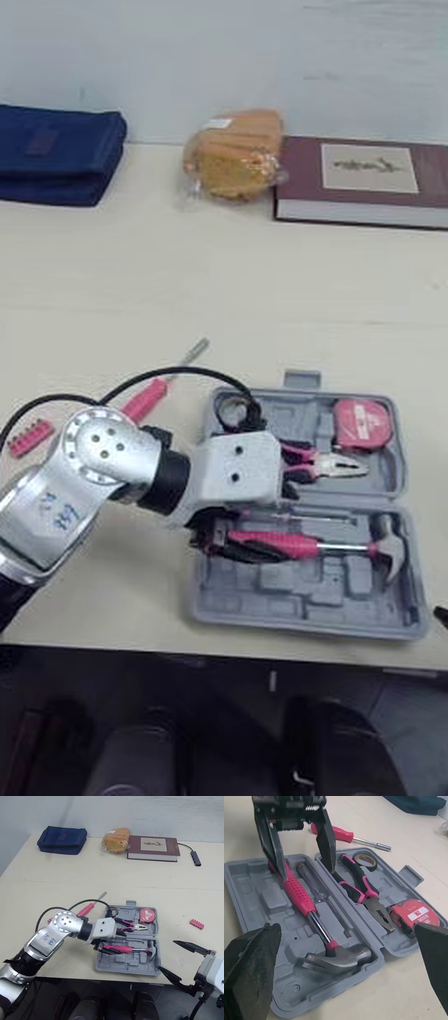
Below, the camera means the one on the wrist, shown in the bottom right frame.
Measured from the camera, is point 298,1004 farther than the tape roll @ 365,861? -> no
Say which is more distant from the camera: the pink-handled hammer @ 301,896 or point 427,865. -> point 427,865
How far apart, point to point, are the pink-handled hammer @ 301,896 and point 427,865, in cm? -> about 31.1 centimetres
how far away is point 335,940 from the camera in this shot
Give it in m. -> about 0.203 metres
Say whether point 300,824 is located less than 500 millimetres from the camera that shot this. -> yes
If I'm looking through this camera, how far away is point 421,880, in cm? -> about 29.6 centimetres
